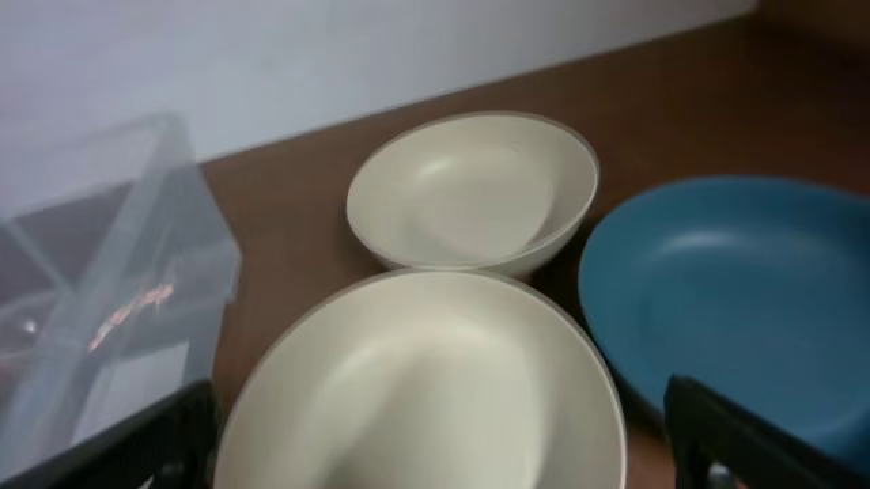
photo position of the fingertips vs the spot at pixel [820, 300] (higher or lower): lower
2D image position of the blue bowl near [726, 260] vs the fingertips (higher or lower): higher
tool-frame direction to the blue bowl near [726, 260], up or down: down
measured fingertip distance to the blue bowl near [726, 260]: 30.3 cm
